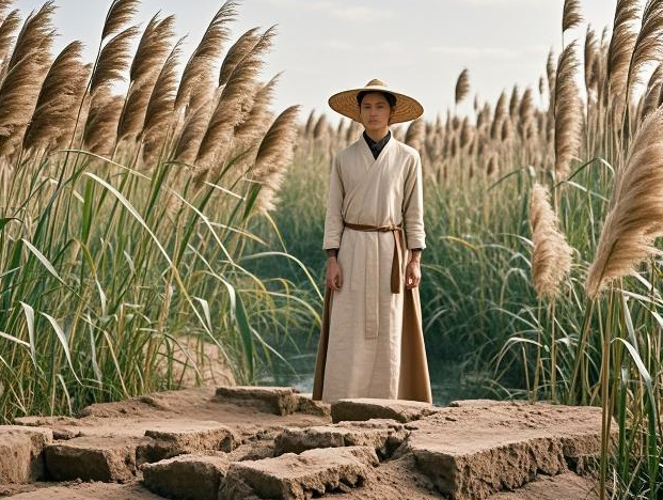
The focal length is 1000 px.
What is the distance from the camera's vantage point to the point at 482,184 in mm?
8699

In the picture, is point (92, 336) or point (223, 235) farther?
point (223, 235)

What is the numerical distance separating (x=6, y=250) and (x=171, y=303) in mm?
1125

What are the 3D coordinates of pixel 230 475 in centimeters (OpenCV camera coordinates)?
(-32, 71, 316)

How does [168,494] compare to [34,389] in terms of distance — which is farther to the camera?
[34,389]

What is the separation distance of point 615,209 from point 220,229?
3.47 meters

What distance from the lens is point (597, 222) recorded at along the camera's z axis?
5.49 m

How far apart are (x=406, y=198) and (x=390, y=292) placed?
0.50 m

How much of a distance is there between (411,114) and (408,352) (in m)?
1.23

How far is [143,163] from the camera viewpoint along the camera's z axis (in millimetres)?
5443

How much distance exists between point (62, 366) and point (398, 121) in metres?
2.14

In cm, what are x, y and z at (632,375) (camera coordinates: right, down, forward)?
(117, 49, 391)

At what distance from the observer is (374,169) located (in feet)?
16.3

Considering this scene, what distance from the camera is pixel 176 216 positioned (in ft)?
16.2

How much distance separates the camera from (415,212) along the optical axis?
508 cm

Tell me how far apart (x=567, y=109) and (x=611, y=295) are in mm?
2240

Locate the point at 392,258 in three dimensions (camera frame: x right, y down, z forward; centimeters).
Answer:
(30, 4, 500)

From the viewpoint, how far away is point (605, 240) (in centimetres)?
266

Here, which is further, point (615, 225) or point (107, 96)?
point (107, 96)

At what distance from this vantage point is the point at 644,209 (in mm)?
2596

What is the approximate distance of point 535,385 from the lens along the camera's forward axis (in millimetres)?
4119

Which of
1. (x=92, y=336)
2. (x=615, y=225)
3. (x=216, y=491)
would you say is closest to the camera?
(x=615, y=225)

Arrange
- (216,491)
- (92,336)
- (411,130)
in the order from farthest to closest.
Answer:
(411,130) > (92,336) > (216,491)
